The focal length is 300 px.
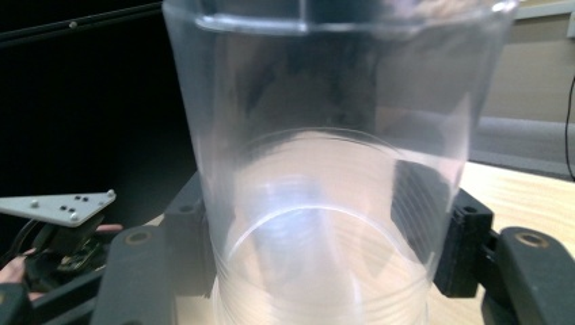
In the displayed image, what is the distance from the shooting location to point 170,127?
126.6 centimetres

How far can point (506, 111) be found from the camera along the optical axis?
1446mm

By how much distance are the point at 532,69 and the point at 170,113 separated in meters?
1.590

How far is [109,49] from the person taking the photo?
1077 millimetres

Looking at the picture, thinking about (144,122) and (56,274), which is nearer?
(56,274)

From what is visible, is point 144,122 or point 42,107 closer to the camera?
point 42,107

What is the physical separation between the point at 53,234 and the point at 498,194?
0.505 meters

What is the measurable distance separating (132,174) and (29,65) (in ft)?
1.565

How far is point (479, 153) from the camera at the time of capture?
1.667m

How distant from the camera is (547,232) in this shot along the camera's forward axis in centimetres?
32.1

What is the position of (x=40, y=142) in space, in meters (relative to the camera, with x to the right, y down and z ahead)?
(-0.831, -0.065, 0.984)

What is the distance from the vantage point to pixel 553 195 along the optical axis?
36.4 centimetres

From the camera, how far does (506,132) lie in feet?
4.947

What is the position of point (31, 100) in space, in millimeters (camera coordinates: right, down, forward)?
(-830, -200, 952)

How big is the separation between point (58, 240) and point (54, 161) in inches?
38.04

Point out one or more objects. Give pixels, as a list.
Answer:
- clear plastic cup (326, 169)

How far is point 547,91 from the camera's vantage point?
4.203ft

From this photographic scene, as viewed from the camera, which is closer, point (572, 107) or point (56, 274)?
point (56, 274)
